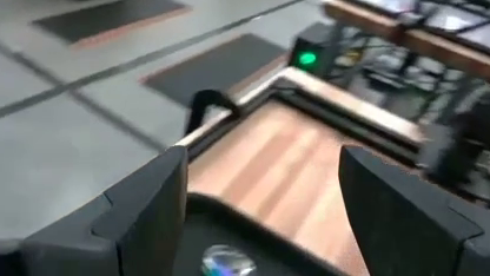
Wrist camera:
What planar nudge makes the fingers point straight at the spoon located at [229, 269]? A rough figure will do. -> 0.02 meters left, then 0.27 meters down
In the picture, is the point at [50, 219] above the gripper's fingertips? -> nope
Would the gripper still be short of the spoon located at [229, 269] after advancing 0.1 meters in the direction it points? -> yep
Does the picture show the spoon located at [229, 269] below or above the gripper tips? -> below
